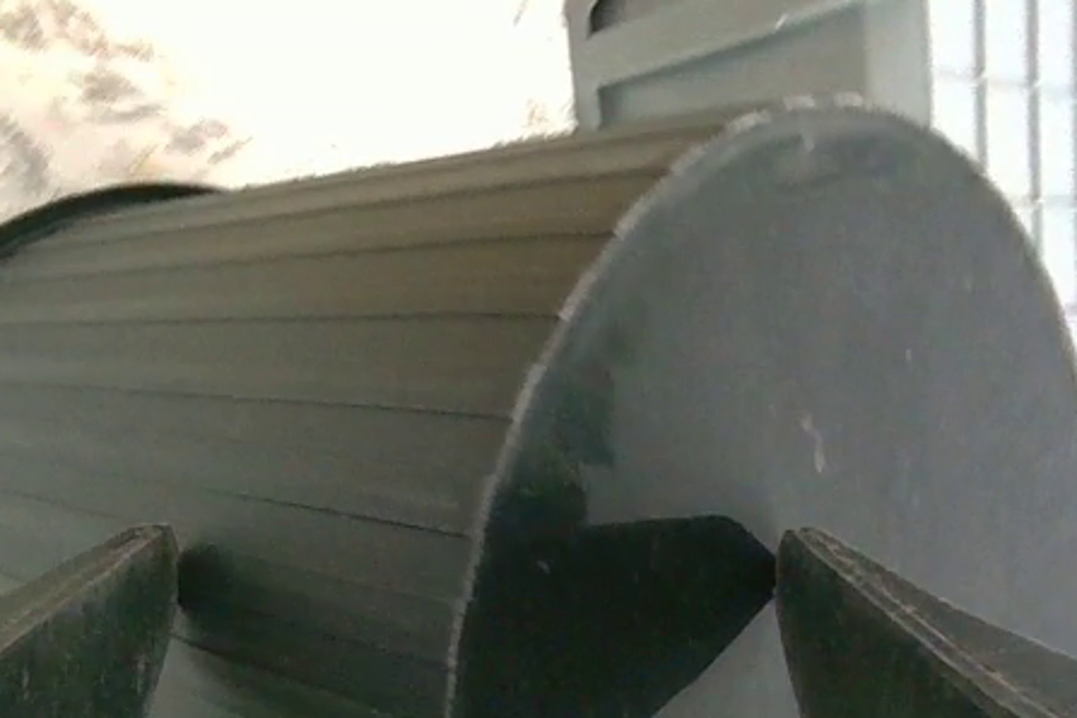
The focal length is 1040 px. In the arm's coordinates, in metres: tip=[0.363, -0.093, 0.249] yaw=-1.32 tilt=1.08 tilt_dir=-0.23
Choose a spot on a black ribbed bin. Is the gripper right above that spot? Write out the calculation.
Black ribbed bin: at (483, 386)
Where the gripper would land: (477, 546)
Offset right in the image ~ -0.017 m
Offset up in the image ~ 0.021 m
Image right, in the arm's axes = (cos(yaw), sin(yaw)) = (cos(-1.32), sin(-1.32)) = (0.248, -0.969)
Image up, in the arm's axes = (-sin(yaw), cos(yaw)) = (0.969, 0.248)
Move = offset right * image right + offset up * image up = -0.017 * (0.248, -0.969) + 0.021 * (0.969, 0.248) = (0.016, 0.022) m
Target = tip + move = (0.363, -0.093) + (0.016, 0.022) = (0.379, -0.071) m
Distance to move = sqrt(0.016**2 + 0.022**2) = 0.027 m
Lined up (within 0.02 m)? 0.027 >= 0.02, so no
